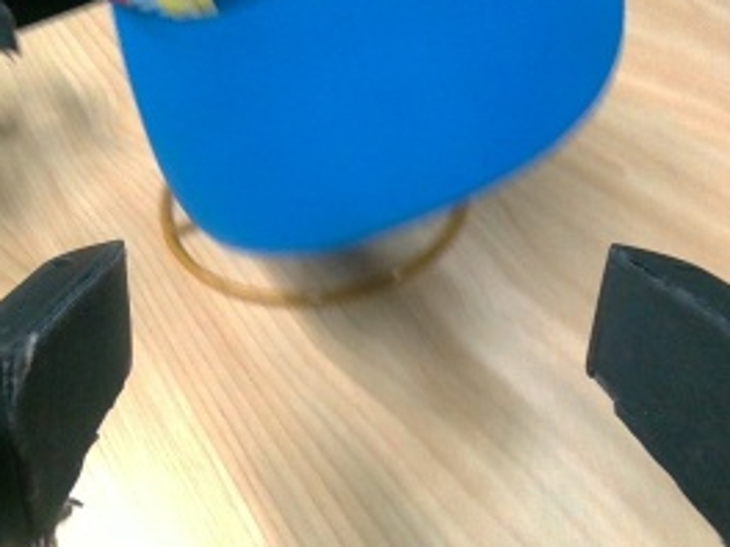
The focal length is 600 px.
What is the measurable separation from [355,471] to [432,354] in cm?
5.6

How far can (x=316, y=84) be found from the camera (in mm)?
153

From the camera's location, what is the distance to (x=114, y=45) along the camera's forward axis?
43.3cm

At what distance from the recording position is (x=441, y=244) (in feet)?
0.910

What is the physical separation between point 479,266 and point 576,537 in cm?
11.4

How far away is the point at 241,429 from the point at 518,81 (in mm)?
153

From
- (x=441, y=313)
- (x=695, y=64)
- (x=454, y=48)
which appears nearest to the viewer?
(x=454, y=48)

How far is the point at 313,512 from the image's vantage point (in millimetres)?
203

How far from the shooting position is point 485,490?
8.13 inches

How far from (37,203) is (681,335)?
0.327 metres

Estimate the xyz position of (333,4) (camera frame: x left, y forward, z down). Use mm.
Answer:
(8, 149, -68)

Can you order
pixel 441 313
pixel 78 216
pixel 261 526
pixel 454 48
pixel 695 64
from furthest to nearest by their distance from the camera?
pixel 695 64, pixel 78 216, pixel 441 313, pixel 261 526, pixel 454 48

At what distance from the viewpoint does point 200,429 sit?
0.224m

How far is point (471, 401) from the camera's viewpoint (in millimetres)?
227

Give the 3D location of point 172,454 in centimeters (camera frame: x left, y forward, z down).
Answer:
(7.1, 21.7, 6.7)

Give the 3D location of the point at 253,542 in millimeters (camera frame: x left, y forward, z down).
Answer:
(37, 197, 88)

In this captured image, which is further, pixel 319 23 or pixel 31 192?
pixel 31 192

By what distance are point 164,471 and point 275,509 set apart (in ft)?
0.144

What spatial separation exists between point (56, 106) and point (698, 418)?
16.22 inches

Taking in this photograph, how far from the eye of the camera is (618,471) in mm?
210

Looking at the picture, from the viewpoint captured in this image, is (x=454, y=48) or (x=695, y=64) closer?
(x=454, y=48)

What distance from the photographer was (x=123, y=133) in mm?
355

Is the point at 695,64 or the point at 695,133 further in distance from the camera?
the point at 695,64
